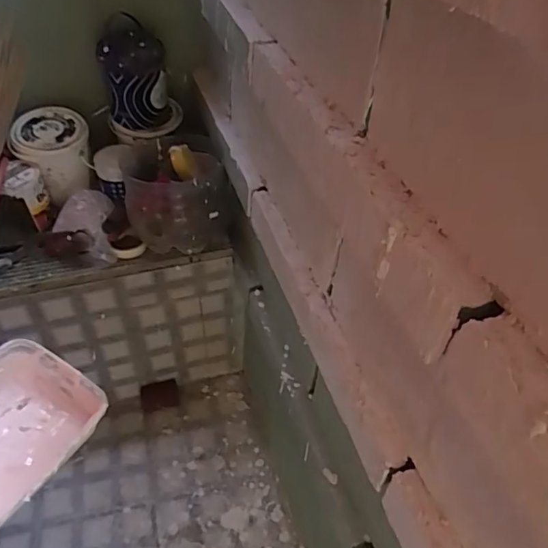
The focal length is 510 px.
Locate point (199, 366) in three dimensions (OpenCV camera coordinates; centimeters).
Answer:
(-23.1, 28.8, 158.6)

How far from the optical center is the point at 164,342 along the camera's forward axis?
1.429 meters

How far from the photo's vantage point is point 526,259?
41.2 cm

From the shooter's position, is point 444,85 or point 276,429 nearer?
point 444,85

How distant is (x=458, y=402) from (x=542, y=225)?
16.4cm

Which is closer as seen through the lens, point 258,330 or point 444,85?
point 444,85

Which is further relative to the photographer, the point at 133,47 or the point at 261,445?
the point at 261,445

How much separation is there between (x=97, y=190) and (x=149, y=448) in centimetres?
73.0

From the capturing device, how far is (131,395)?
153.2 cm

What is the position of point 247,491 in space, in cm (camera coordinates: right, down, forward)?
(-7.2, 59.4, 137.8)

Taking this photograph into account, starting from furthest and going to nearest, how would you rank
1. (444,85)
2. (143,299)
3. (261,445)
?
1. (261,445)
2. (143,299)
3. (444,85)

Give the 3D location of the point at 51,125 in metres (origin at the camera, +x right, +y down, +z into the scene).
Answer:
(-0.530, -0.353, 1.243)

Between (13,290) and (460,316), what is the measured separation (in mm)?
1038

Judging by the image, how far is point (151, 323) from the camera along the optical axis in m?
1.364

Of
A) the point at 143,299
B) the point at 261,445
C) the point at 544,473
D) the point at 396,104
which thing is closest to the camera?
the point at 544,473

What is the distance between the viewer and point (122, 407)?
153.1cm

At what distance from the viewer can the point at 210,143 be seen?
122.5 centimetres

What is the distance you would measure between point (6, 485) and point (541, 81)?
503 mm

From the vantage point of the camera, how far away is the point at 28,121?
1.236 meters

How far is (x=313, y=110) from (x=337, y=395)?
39.8 cm

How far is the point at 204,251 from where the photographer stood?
1257 millimetres

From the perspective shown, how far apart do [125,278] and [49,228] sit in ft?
0.821

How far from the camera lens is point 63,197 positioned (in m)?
1.283
